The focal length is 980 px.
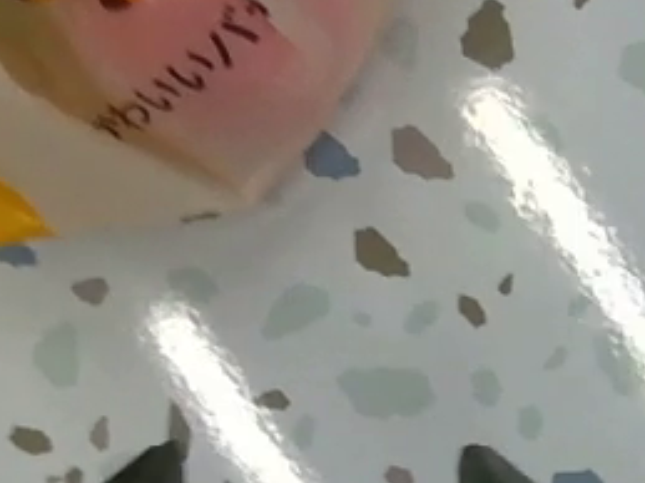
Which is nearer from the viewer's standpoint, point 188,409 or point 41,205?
point 41,205

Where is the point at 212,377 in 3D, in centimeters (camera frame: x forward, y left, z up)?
(29.4, 3.3, -4.1)

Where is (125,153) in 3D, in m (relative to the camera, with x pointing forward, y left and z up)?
(0.217, 0.043, 0.019)

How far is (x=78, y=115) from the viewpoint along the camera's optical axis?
0.706ft

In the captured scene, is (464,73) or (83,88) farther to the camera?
(464,73)

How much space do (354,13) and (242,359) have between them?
11.1 centimetres

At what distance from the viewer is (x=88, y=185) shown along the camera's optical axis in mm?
218

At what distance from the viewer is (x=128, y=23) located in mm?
206

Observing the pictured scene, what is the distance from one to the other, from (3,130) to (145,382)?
0.119 meters

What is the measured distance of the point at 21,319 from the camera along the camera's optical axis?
30.2 centimetres

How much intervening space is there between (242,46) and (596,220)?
122 millimetres

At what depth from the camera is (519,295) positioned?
0.927 ft

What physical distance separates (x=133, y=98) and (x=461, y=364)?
0.411 feet

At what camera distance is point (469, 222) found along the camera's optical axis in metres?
0.285

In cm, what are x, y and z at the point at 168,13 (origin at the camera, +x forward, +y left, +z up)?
(20.5, 3.1, 4.6)

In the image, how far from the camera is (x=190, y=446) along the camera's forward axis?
0.294 metres

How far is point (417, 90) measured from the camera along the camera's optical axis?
0.288 m

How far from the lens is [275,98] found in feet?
0.744

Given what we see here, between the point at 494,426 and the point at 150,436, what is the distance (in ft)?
0.340

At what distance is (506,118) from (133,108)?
0.378 feet

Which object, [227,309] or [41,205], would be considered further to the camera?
[227,309]
